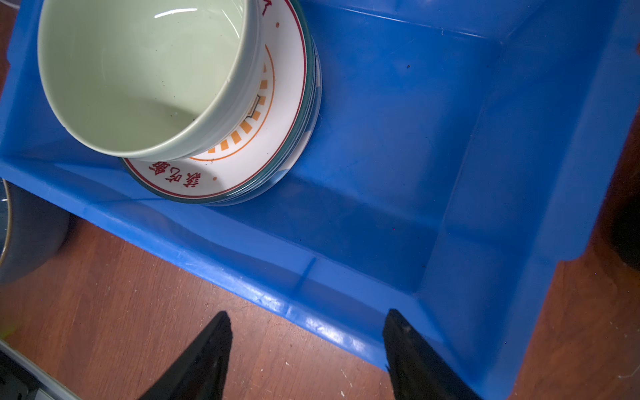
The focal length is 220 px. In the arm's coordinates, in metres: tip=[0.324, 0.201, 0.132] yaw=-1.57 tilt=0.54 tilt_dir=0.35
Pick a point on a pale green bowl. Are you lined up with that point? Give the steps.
Pale green bowl: at (138, 70)
Spot straight below the gripper: (319, 282)
Offset right in the picture ≈ -0.158 m
Offset up in the picture ≈ 0.154 m
Picture right, in the arm's axes = (cos(yaw), sin(yaw)) = (cos(-1.57), sin(-1.57)) = (0.001, -1.000)
Picture up, in the arm's axes = (-sin(yaw), cos(yaw)) = (1.000, 0.001)
Move = offset right × picture right + offset up × picture up = -0.158 × (0.001, -1.000) + 0.154 × (1.000, 0.001) = (0.154, 0.158) m
Target = tip + move = (0.324, 0.201) + (0.154, 0.158) = (0.478, 0.359) m
Distance to move = √(0.154² + 0.158²) = 0.221 m
Lined up (within 0.02 m)? 0.221 ≥ 0.02, so no
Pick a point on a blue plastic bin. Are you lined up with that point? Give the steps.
Blue plastic bin: at (398, 156)
Spot straight below the gripper: (319, 282)
Offset right in the picture ≈ 0.062 m
Offset up in the picture ≈ 0.085 m
Picture right, in the arm's axes = (cos(yaw), sin(yaw)) = (cos(-1.57), sin(-1.57)) = (0.001, -1.000)
Picture up, in the arm's axes = (-sin(yaw), cos(yaw)) = (1.000, 0.001)
Move = offset right × picture right + offset up × picture up = 0.062 × (0.001, -1.000) + 0.085 × (1.000, 0.001) = (0.085, -0.062) m
Target = tip + move = (0.324, 0.201) + (0.085, -0.062) = (0.409, 0.139) m
Distance to move = √(0.085² + (-0.062)²) = 0.105 m
Lined up (within 0.02 m)? 0.105 ≥ 0.02, so no
